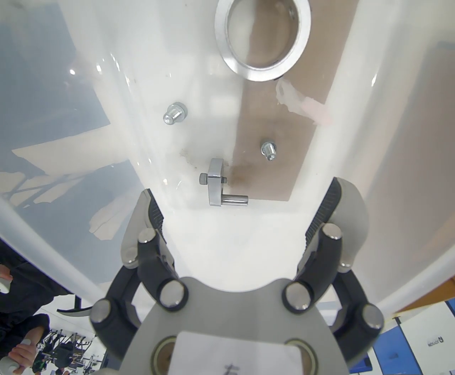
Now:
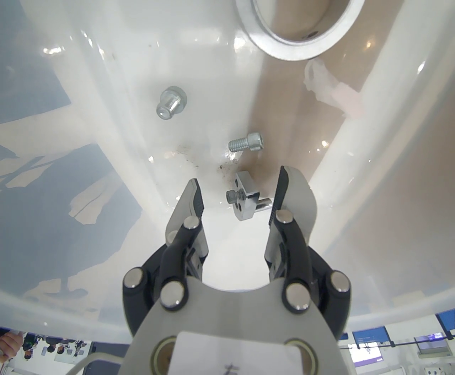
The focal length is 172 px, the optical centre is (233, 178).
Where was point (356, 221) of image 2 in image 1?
hidden
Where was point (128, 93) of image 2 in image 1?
[144, 108]
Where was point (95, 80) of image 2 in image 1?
[120, 98]
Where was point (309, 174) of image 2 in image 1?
[293, 177]
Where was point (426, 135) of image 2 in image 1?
[395, 138]
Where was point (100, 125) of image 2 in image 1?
[121, 132]
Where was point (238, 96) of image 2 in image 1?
[226, 109]
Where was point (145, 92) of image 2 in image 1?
[157, 107]
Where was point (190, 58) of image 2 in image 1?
[189, 83]
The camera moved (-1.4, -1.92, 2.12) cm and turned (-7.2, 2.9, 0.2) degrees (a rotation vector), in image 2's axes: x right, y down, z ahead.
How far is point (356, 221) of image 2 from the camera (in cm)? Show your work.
In image 1: hidden, so can't triangulate
Depth ≈ 19.6 cm
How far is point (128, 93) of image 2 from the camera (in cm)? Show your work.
In image 1: (144, 108)
Lens distortion: too large to triangulate
Depth ≈ 8.7 cm
